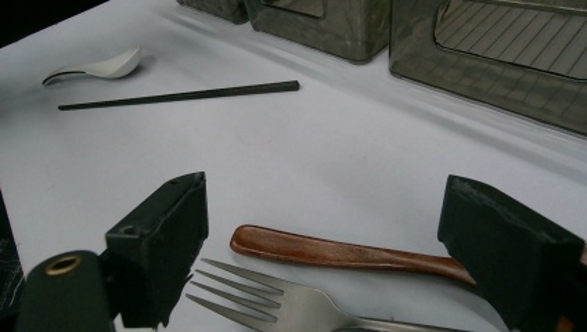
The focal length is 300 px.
From the lens, the white spoon located at <104, 67> is about 12.2 in away.
As the crow flies, the spot at <508, 162> to the spot at <481, 271> is 4.4 in.
In this image, the depth of the wooden spoon located at <332, 251> is roughly 5.6 in.
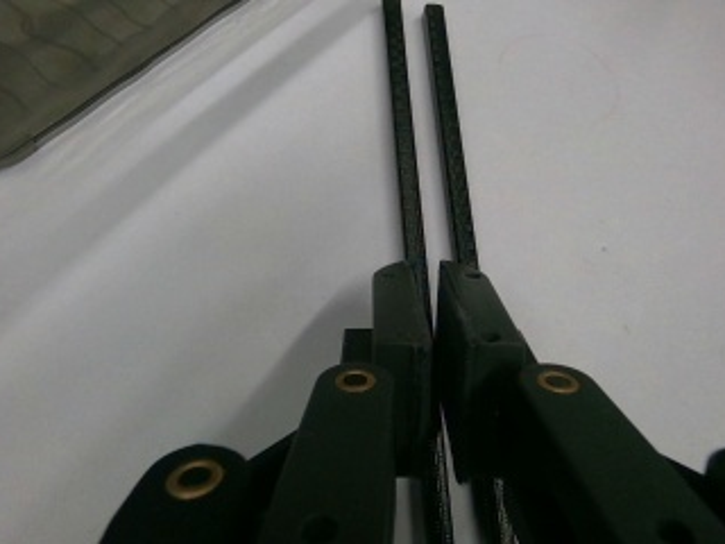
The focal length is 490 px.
From the lens, the spot at <21, 422> is about 3.9 in away.
As the crow flies, the spot at <21, 422> to the chopsticks located at <449, 125> is 4.8 in.
In this image, the depth of the spot at <585, 150> is roughly 5.5 in.
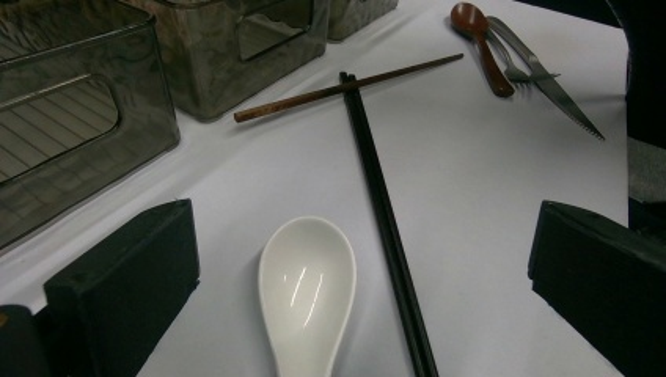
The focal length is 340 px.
From the lens, the spot at <489, 132> is about 10.3 in away.
As the crow flies, the white spoon located at <308, 286> to the black chopsticks located at <385, 219> is 2.5 in.
In this image, the depth of the white spoon located at <308, 286> is roughly 5.8 in.
